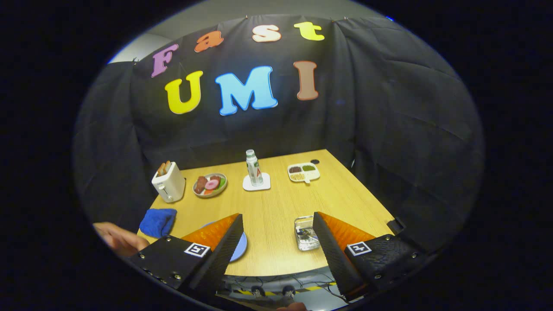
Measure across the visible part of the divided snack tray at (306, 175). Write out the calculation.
Physical span ~ 15.9 cm
Opposite edges: (288, 175), (319, 171)
Span in the image = sqrt((319 - 288)**2 + (175 - 171)**2) = 31 px
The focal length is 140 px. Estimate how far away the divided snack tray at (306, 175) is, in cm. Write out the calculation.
Distance from the camera = focal length * physical span / span in the image = 140 * 15.9 / 31 = 71.8 cm
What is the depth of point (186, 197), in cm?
62.4
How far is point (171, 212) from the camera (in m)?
0.47
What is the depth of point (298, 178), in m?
0.68
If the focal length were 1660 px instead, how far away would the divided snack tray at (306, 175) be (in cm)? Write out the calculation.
Distance from the camera = focal length * physical span / span in the image = 1660 * 15.9 / 31 = 851.4 cm
